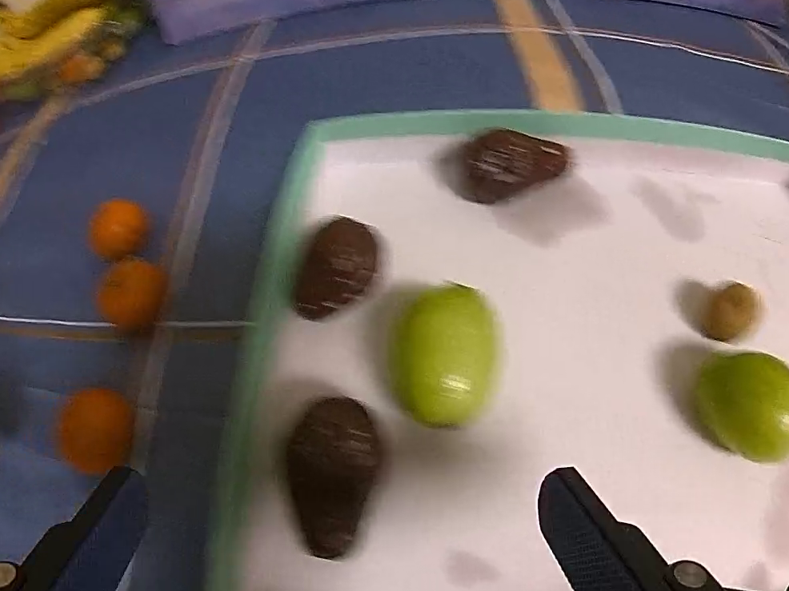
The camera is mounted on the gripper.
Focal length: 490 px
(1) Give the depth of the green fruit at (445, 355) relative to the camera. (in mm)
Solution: around 157 mm
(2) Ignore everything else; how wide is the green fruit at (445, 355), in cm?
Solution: around 3.8 cm
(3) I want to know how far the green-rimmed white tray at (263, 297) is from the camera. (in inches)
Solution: around 7.7 in
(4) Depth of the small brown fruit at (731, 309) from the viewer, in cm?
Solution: around 14.9 cm
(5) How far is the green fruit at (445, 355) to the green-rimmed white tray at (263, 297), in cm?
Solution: around 7.8 cm
